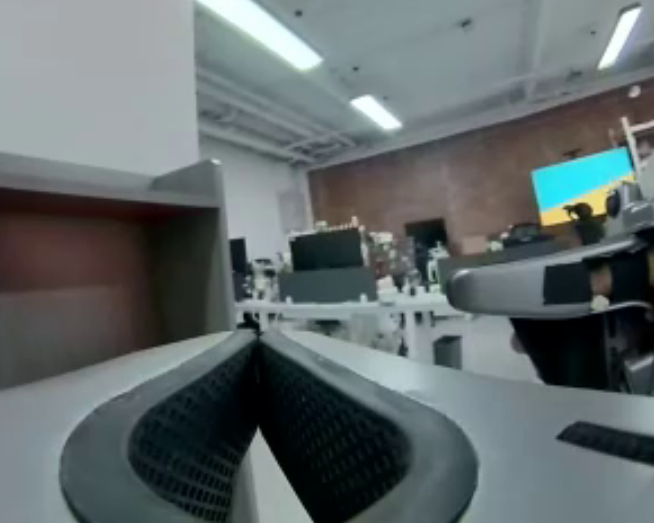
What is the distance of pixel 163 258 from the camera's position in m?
0.416

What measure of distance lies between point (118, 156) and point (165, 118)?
0.379 feet

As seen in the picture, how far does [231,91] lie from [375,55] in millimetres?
1372

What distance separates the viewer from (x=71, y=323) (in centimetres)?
33.3

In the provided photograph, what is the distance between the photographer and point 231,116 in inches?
125.27

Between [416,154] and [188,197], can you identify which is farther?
[416,154]

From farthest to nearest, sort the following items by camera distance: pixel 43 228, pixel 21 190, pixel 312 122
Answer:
pixel 312 122, pixel 43 228, pixel 21 190

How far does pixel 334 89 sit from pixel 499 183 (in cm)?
263.8

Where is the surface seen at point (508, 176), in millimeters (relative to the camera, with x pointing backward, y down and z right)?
(-4343, -997, 2433)

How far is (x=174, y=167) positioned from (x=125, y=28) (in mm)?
242

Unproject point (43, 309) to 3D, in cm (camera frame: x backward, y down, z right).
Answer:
(-30.4, 7.3, -30.2)

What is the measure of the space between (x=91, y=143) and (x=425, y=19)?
2.855 meters

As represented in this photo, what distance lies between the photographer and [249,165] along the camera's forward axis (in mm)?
4090

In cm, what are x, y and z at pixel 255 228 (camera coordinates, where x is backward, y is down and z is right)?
(-418.9, -38.9, -87.2)

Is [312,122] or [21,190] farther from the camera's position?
[312,122]

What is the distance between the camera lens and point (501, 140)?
14.155 ft

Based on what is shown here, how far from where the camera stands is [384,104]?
11.829 feet

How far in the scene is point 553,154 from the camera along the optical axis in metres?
4.215

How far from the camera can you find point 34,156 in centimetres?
28.2

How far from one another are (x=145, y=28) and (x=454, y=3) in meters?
2.706

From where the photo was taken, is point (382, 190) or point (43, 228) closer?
point (43, 228)

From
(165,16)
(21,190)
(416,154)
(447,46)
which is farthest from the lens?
(416,154)

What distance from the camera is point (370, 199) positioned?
4.732 metres
